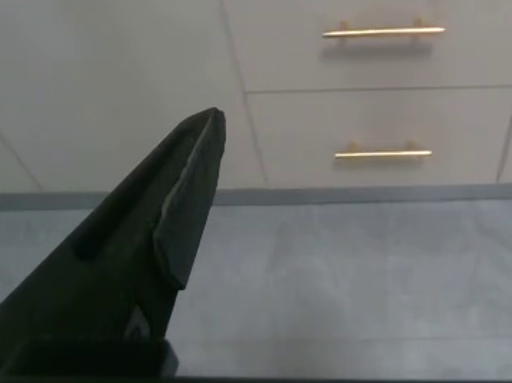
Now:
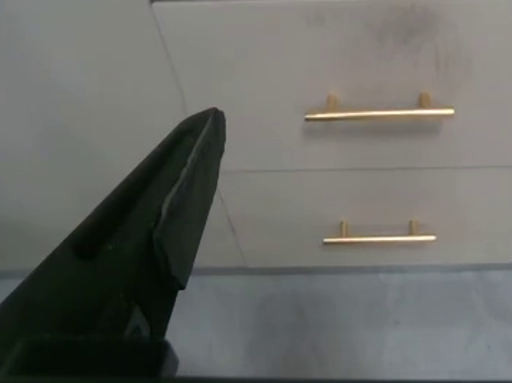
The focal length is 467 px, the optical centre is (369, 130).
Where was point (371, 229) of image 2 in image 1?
[375, 149]
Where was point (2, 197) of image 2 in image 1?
[68, 118]
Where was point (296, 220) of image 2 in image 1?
[313, 140]
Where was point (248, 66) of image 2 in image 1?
out of view
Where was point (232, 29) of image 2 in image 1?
out of view
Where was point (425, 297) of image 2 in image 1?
[422, 212]
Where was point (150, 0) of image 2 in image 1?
out of view
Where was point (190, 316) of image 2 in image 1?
[222, 228]
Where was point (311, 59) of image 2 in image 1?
out of view
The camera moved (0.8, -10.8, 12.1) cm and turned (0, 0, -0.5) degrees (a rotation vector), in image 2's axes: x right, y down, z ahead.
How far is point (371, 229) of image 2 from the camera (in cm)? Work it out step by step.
Match in image 1: (375, 149)
Lens distortion: small
Corrected for the turn = (375, 149) rotated by (0, 0, 0.5) degrees = (375, 149)
Disparity in y = 149 − 229 = -80 px
Pixels from centre = 149 − 130 = 19 px
Depth = (focal length × move down − pixels from centre × move ahead) ÷ disparity = (467 × (-10.8) − 19 × 12.1) ÷ (-80) = (-5043.6 − 229.9) ÷ (-80) = -5273.5 ÷ (-80) = 65.9 cm
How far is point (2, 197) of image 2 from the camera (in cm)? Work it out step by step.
Match in image 1: (68, 118)
Lens distortion: small
Corrected for the turn = (68, 118) rotated by (0, 0, 0.5) degrees = (68, 115)
Disparity in y = 115 − 197 = -82 px
Pixels from centre = 115 − 130 = -15 px
Depth = (focal length × move down − pixels from centre × move ahead) ÷ disparity = (467 × (-10.8) − (-15) × 12.1) ÷ (-82) = (-5043.6 − (-181.5)) ÷ (-82) = -4862.1 ÷ (-82) = 59.3 cm
